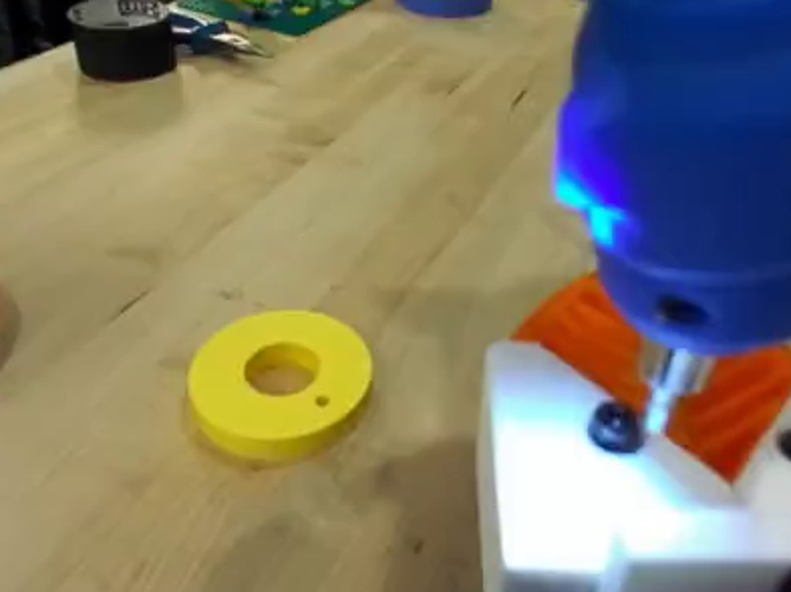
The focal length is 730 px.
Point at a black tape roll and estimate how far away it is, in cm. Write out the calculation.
Location: (125, 51)
Edges: (75, 45), (172, 31)
Size in the image = √((172 - 75)² + (45 - 31)²) = 98 px
Actual size ≈ 8.3 cm
Depth = focal length · actual size / size in the image = 730 · 8.3 / 98 = 61.8 cm
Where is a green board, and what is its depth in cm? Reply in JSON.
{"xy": [312, 3], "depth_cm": 85.4}
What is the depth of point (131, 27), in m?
0.642
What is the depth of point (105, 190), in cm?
51.4
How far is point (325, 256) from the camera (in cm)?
46.9
